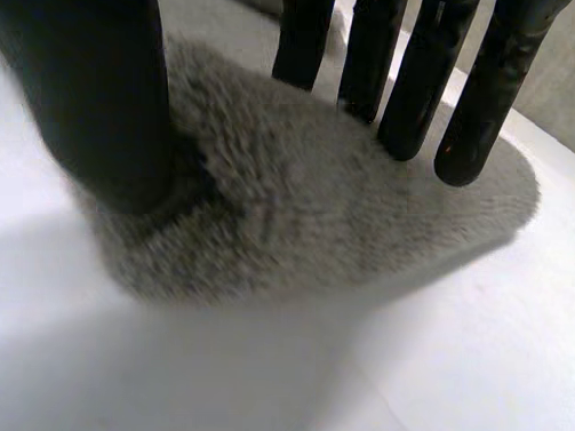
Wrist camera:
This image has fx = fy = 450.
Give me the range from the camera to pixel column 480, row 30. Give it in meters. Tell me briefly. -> From where the picture was taken, pixel column 480, row 30 is about 0.597 meters away.
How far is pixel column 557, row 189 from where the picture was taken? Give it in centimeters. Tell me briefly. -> In this image, the depth of pixel column 557, row 189 is roughly 35.9 centimeters.
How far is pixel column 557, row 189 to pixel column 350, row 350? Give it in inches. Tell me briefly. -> The real-world distance between pixel column 557, row 189 and pixel column 350, row 350 is approximately 12.1 inches.
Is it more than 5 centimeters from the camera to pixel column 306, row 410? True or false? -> true
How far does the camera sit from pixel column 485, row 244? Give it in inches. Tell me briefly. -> The estimated depth of pixel column 485, row 244 from the camera is 8.8 inches.
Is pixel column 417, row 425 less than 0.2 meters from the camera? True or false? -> true
